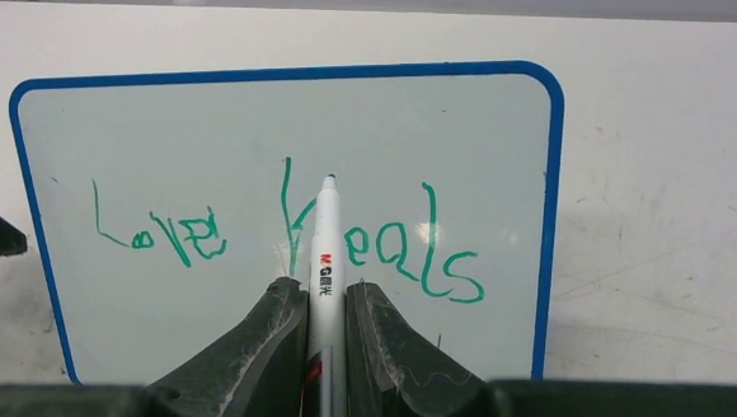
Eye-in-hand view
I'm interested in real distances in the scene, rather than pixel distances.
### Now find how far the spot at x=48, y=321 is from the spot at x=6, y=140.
around 10.4 in

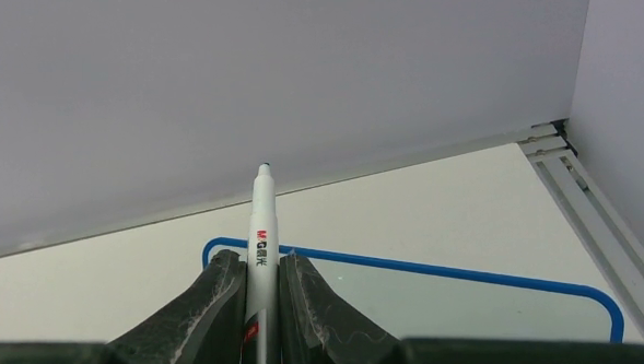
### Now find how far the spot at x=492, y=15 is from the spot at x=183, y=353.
around 23.9 in

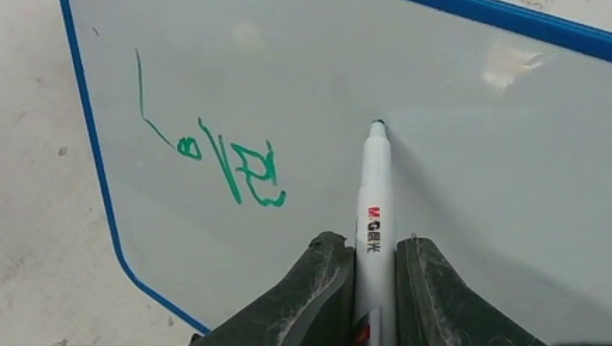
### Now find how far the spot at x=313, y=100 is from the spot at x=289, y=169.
around 1.3 in

